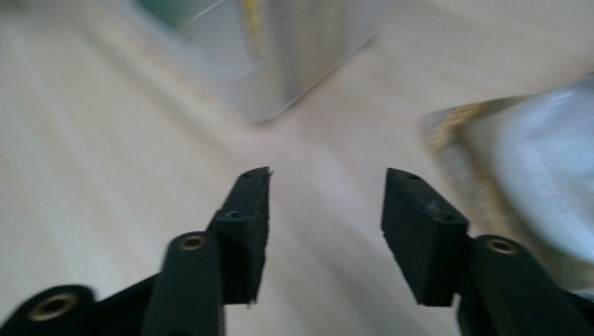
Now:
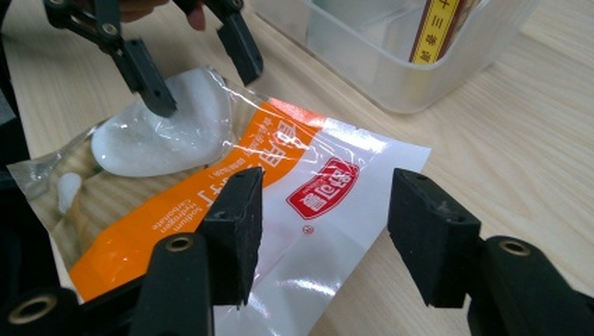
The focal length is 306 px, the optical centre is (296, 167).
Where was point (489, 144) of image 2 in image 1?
[357, 146]
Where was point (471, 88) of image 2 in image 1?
[345, 76]
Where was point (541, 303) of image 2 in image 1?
on the gripper
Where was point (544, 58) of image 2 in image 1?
[431, 26]
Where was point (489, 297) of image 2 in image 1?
on the gripper
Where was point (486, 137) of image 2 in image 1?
[355, 137]
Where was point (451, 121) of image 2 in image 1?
[318, 121]
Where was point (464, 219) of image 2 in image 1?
on the gripper
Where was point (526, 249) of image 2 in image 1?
on the gripper
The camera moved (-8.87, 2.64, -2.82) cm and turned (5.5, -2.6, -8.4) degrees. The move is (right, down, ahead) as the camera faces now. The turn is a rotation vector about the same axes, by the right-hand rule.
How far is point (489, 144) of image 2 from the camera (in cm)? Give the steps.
Match in image 1: (357, 146)
Lens distortion: small
With the camera's turn undone = (357, 146) rotated by (-5.5, 2.6, 8.4) degrees = (372, 185)
Shift in x = 372 - 489 = -117 px
Pixels from centre = 372 - 296 = 76 px
Depth = (focal length × move right - pixels from centre × move ahead) / shift = (306 × (-8.87) - 76 × (-2.82)) / (-117) = (-2714.22 - (-214.32)) / (-117) = -2499.9 / (-117) = 21.4 cm
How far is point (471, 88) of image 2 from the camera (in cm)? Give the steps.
Match in image 1: (345, 76)
Lens distortion: small
With the camera's turn undone = (345, 76) rotated by (-5.5, 2.6, 8.4) degrees = (369, 115)
Shift in x = 369 - 471 = -102 px
Pixels from centre = 369 - 296 = 73 px
Depth = (focal length × move right - pixels from centre × move ahead) / shift = (306 × (-8.87) - 73 × (-2.82)) / (-102) = (-2714.22 - (-205.86)) / (-102) = -2508.36 / (-102) = 24.6 cm
